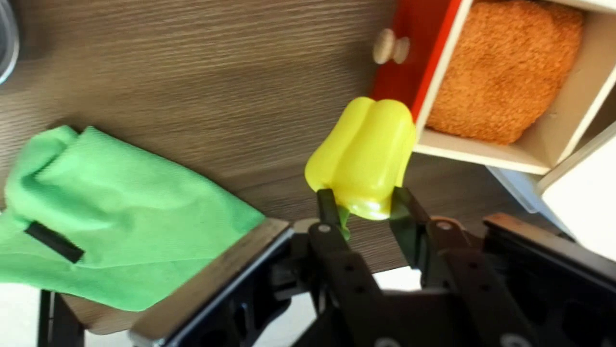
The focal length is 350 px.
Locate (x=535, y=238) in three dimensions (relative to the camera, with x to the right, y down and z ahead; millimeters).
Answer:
(75, 21, 117)

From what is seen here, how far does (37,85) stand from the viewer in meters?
0.267

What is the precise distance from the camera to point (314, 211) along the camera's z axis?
362 millimetres

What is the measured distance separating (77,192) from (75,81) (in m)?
0.091

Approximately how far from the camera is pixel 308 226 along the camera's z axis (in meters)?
0.131

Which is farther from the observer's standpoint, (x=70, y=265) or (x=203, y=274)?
(x=70, y=265)

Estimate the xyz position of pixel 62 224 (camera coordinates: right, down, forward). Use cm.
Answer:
(-20.8, 4.1, 29.7)

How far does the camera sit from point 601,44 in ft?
0.794

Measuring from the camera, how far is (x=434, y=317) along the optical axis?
0.289 ft

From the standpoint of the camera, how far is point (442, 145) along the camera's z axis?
25.5cm

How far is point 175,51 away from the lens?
270 millimetres

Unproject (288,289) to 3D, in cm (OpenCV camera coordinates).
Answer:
(-0.8, 3.9, 12.1)

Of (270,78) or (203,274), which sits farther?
(270,78)

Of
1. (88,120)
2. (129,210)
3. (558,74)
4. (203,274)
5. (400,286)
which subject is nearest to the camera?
(203,274)

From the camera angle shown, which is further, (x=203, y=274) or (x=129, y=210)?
(x=129, y=210)

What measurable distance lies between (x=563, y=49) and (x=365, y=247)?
25.5cm

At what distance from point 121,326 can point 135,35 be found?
0.326 meters

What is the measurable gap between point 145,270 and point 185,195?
3.63 inches

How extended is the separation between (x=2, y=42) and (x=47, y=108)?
0.179ft

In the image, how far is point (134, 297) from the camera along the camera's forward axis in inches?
13.85

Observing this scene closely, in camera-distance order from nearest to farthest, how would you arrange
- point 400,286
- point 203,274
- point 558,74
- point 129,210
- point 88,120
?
1. point 203,274
2. point 558,74
3. point 88,120
4. point 129,210
5. point 400,286

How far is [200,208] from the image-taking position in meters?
0.323

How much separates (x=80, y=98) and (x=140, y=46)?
65mm
